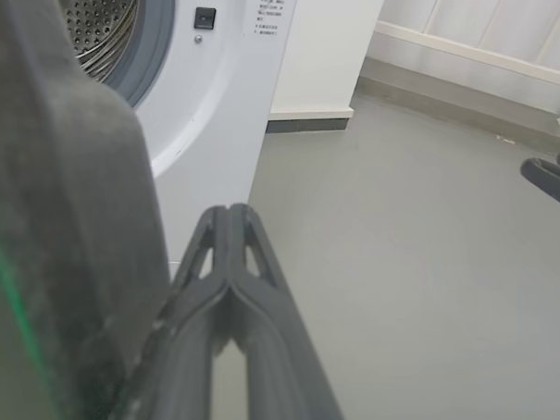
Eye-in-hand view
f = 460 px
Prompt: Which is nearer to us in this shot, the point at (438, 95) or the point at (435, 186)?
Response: Looks like the point at (435, 186).

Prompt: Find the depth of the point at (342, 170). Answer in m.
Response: About 1.25 m.

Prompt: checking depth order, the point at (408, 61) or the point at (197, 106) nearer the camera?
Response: That would be the point at (197, 106).

